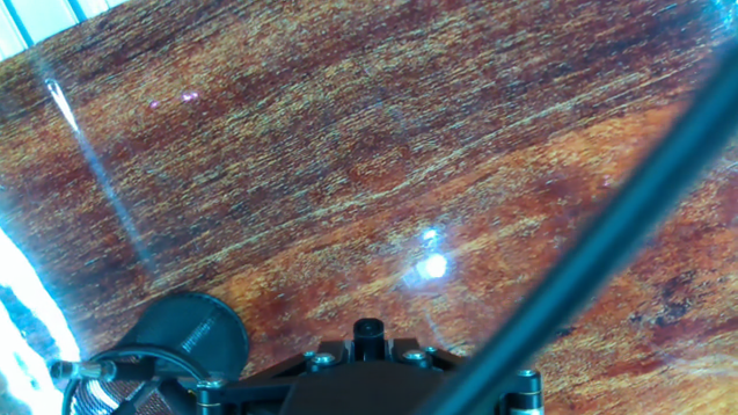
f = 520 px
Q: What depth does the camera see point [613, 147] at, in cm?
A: Point [613, 147] sits about 36.5 cm away.
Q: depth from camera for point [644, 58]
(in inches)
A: Roughly 13.9 in from the viewpoint.
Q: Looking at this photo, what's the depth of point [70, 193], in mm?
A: 367 mm.
